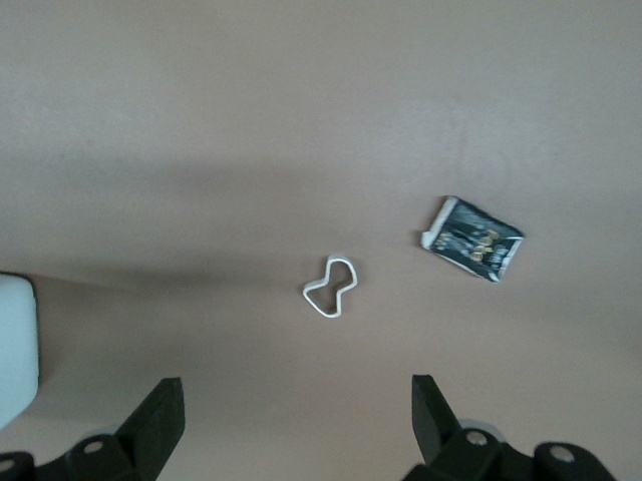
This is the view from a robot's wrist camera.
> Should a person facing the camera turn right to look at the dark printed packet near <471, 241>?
no
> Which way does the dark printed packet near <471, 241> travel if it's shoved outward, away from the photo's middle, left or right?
right
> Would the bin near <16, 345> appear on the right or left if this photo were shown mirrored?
right
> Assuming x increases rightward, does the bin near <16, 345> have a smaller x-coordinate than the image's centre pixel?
yes
